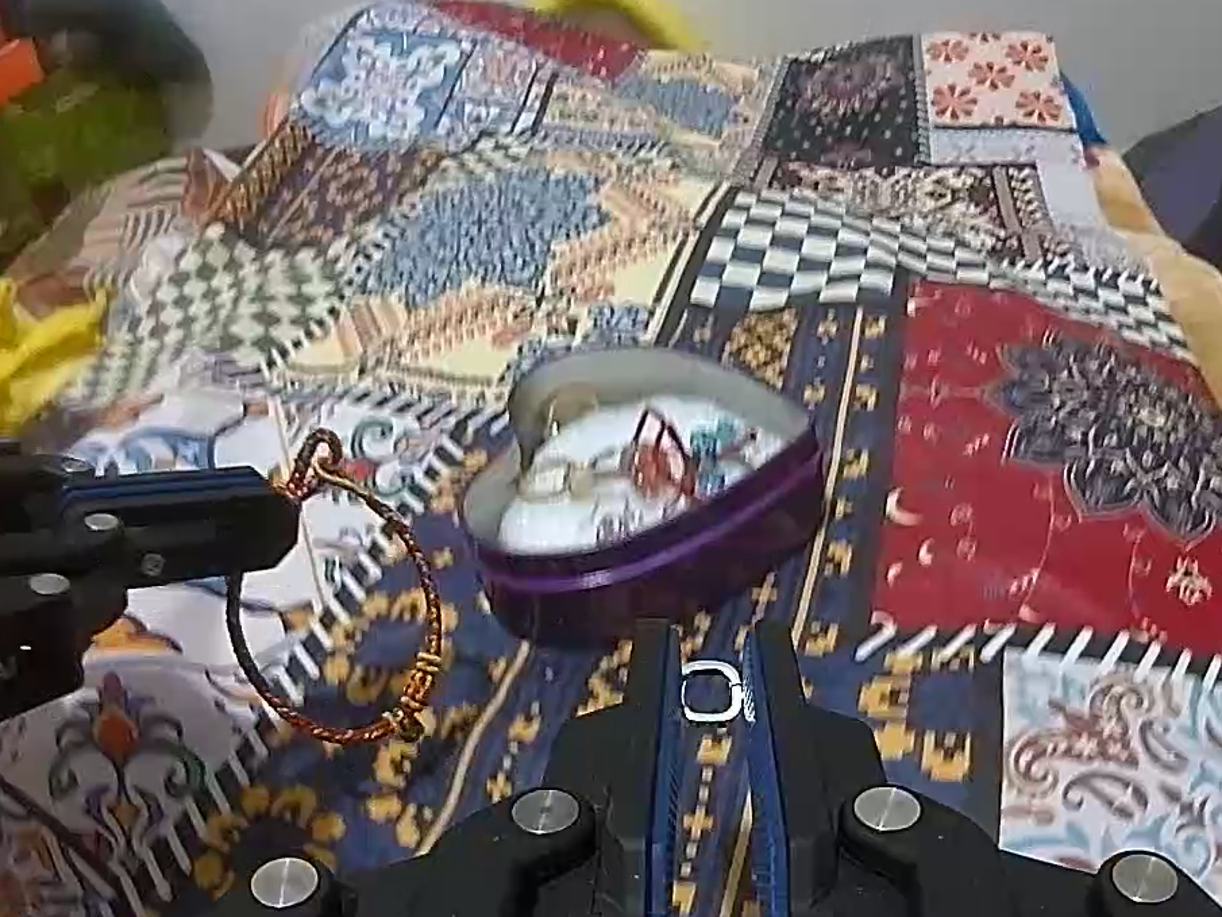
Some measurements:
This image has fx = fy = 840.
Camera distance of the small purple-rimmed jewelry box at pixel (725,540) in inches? 8.4 in
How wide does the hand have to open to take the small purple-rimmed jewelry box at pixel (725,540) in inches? 3.8 in
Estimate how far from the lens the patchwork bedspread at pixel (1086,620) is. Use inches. 7.6 in
